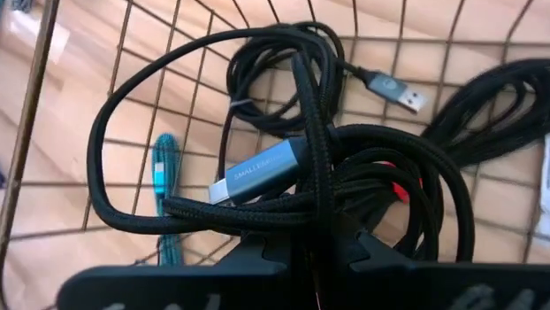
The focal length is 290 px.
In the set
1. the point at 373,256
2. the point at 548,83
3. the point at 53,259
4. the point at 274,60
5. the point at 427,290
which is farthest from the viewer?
the point at 53,259

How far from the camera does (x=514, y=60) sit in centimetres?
16.9

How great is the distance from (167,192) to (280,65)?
13.8 centimetres

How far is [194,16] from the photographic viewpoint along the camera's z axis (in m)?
0.26

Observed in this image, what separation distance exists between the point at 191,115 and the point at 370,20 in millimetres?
159

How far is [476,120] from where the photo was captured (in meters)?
0.17

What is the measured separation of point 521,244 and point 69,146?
399mm

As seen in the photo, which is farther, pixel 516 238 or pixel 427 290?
pixel 516 238

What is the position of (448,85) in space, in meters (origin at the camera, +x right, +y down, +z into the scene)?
(0.109, -0.044, 0.181)

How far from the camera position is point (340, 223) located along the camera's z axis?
0.258 ft

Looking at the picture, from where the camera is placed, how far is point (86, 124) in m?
0.30

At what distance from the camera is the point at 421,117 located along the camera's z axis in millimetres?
185

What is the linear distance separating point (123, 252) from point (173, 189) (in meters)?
0.09

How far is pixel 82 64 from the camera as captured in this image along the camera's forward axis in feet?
1.03

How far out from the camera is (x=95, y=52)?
12.12 inches

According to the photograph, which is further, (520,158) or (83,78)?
(83,78)

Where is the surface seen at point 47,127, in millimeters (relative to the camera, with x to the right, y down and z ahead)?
(-265, -31, 331)
